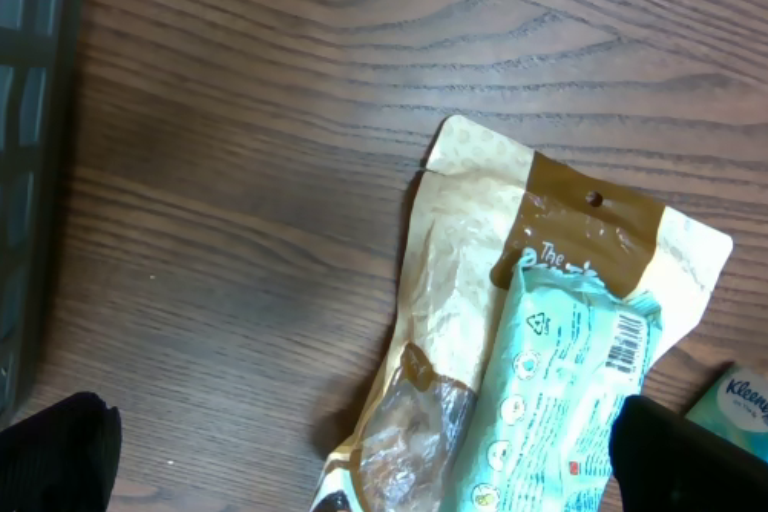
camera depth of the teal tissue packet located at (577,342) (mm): 205
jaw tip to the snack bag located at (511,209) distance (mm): 147
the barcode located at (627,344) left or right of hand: right
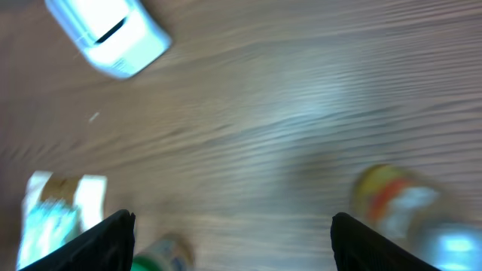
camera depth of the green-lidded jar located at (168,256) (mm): 294
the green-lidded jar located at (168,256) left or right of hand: left
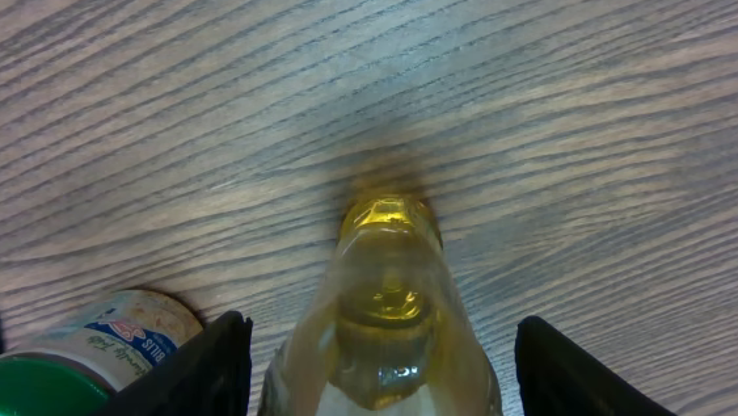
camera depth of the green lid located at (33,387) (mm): 123
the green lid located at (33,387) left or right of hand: left
